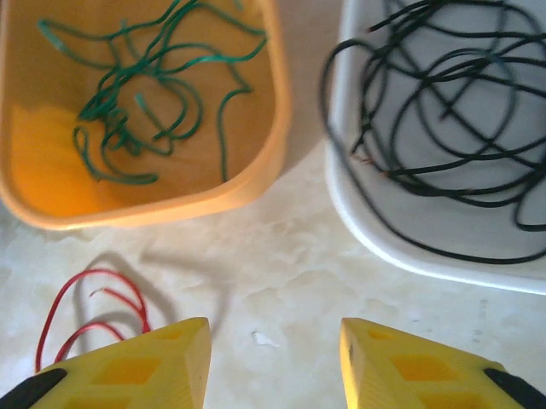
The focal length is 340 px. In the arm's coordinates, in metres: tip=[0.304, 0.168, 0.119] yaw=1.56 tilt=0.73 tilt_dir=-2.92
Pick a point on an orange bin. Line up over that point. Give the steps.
Orange bin: pixel (277, 128)
Spot straight below the gripper: (310, 314)
Gap right in the picture ≈ -0.006 m
Gap up in the picture ≈ 0.086 m
Picture right, in the arm's axes = (cos(yaw), sin(yaw)) = (cos(1.56), sin(1.56)) = (0.011, 1.000)
Picture up, in the arm's axes = (-sin(yaw), cos(yaw)) = (-1.000, 0.011)
Move = gap right × picture right + gap up × picture up = -0.006 × (0.011, 1.000) + 0.086 × (-1.000, 0.011) = (-0.086, -0.005) m
New position = tip + move = (0.304, 0.168) + (-0.086, -0.005) = (0.218, 0.163) m
Length of the move = √((-0.086)² + (-0.005)²) = 0.086 m
Lined up to begin with (within 0.02 m)? 0.086 ≥ 0.02, so no
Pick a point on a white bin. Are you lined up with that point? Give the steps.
White bin: pixel (359, 212)
Spot straight below the gripper: (310, 314)
Gap right in the picture ≈ 0.028 m
Gap up in the picture ≈ 0.045 m
Picture right, in the arm's axes = (cos(yaw), sin(yaw)) = (cos(1.56), sin(1.56)) = (0.011, 1.000)
Picture up, in the arm's axes = (-sin(yaw), cos(yaw)) = (-1.000, 0.011)
Move = gap right × picture right + gap up × picture up = 0.028 × (0.011, 1.000) + 0.045 × (-1.000, 0.011) = (-0.045, 0.028) m
New position = tip + move = (0.304, 0.168) + (-0.045, 0.028) = (0.259, 0.196) m
Length of the move = √((-0.045)² + 0.028²) = 0.053 m
Lined up (within 0.02 m)? 0.053 ≥ 0.02, so no
